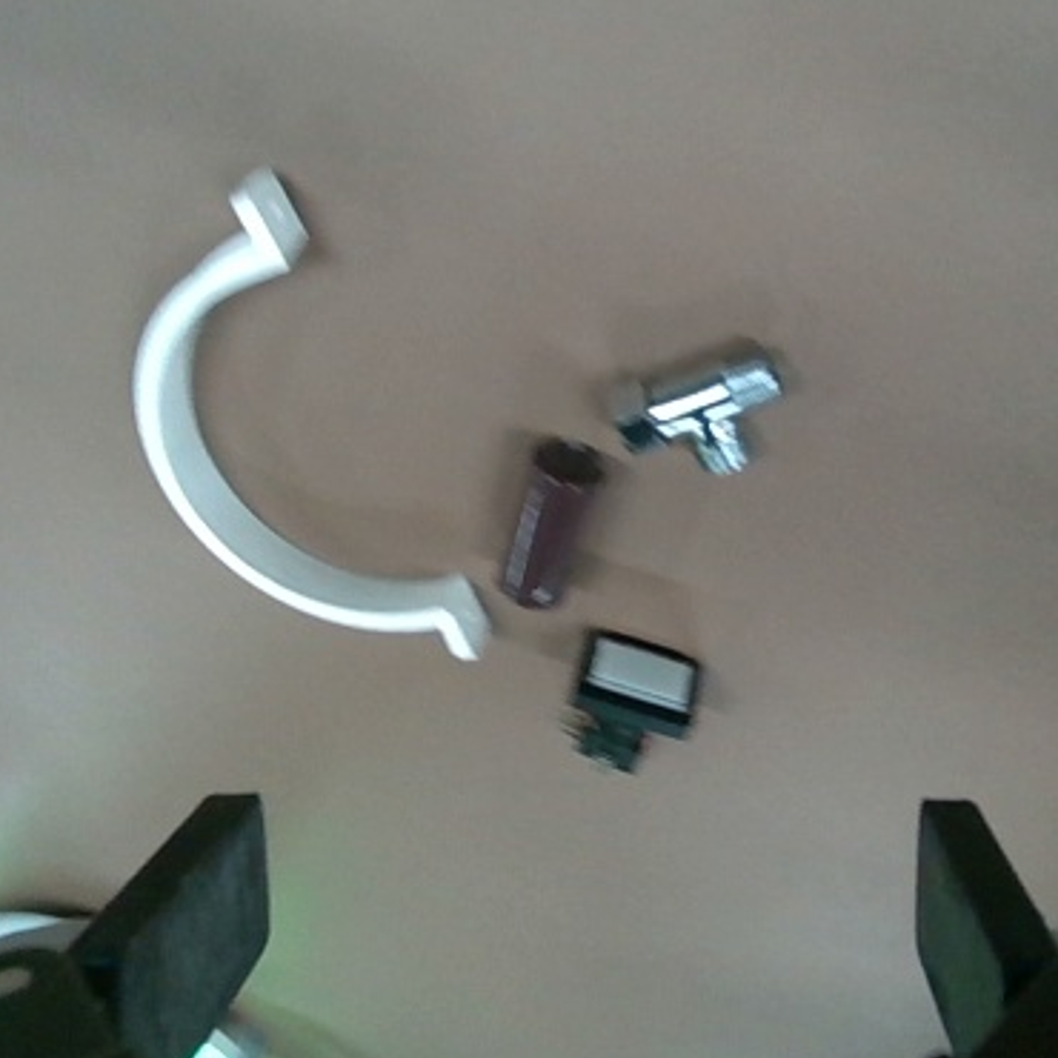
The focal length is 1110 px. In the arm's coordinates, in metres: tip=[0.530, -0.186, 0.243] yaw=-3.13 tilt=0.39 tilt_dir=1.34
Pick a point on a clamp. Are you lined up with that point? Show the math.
Clamp: pixel (178, 436)
Going straight down, the gripper lands at: (699, 295)
Offset right in the picture ~ -0.200 m
Offset up in the picture ~ -0.056 m
Picture right, in the arm's axes = (cos(yaw), sin(yaw)) = (cos(-3.13), sin(-3.13)) = (-1.000, -0.012)
Picture up, in the arm's axes = (-sin(yaw), cos(yaw)) = (0.012, -1.000)
Move = offset right * picture right + offset up * picture up = -0.200 * (-1.000, -0.012) + (-0.056) * (0.012, -1.000) = (0.199, 0.058) m
Goal = tip + move = (0.530, -0.186) + (0.199, 0.058) = (0.729, -0.128) m
Distance to move = sqrt(0.199**2 + 0.058**2) = 0.207 m
Lined up (within 0.02 m)? 0.207 >= 0.02, so no
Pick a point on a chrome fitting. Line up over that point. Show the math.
Chrome fitting: pixel (701, 401)
Going straight down, the gripper lands at: (699, 295)
Offset right in the picture ~ 0.002 m
Offset up in the picture ~ -0.033 m
Picture right, in the arm's axes = (cos(yaw), sin(yaw)) = (cos(-3.13), sin(-3.13)) = (-1.000, -0.012)
Picture up, in the arm's axes = (-sin(yaw), cos(yaw)) = (0.012, -1.000)
Move = offset right * picture right + offset up * picture up = 0.002 * (-1.000, -0.012) + (-0.033) * (0.012, -1.000) = (-0.002, 0.033) m
Goal = tip + move = (0.530, -0.186) + (-0.002, 0.033) = (0.528, -0.153) m
Distance to move = sqrt((-0.002)**2 + 0.033**2) = 0.033 m
Lined up already (within 0.02 m)? 0.033 >= 0.02, so no
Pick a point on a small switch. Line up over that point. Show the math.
Small switch: pixel (636, 690)
Going straight down, the gripper lands at: (699, 295)
Offset right in the picture ~ -0.025 m
Offset up in the picture ~ -0.158 m
Picture right, in the arm's axes = (cos(yaw), sin(yaw)) = (cos(-3.13), sin(-3.13)) = (-1.000, -0.012)
Picture up, in the arm's axes = (-sin(yaw), cos(yaw)) = (0.012, -1.000)
Move = offset right * picture right + offset up * picture up = -0.025 * (-1.000, -0.012) + (-0.158) * (0.012, -1.000) = (0.023, 0.158) m
Goal = tip + move = (0.530, -0.186) + (0.023, 0.158) = (0.553, -0.028) m
Distance to move = sqrt(0.023**2 + 0.158**2) = 0.160 m
Lined up already (within 0.02 m)? 0.160 >= 0.02, so no
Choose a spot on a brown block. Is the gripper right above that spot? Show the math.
Brown block: pixel (550, 524)
Going straight down, the gripper lands at: (699, 295)
Offset right in the picture ~ -0.055 m
Offset up in the picture ~ -0.082 m
Picture right, in the arm's axes = (cos(yaw), sin(yaw)) = (cos(-3.13), sin(-3.13)) = (-1.000, -0.012)
Picture up, in the arm's axes = (-sin(yaw), cos(yaw)) = (0.012, -1.000)
Move = offset right * picture right + offset up * picture up = -0.055 * (-1.000, -0.012) + (-0.082) * (0.012, -1.000) = (0.054, 0.083) m
Goal = tip + move = (0.530, -0.186) + (0.054, 0.083) = (0.584, -0.103) m
Distance to move = sqrt(0.054**2 + 0.083**2) = 0.099 m
Lined up (within 0.02 m)? 0.099 >= 0.02, so no
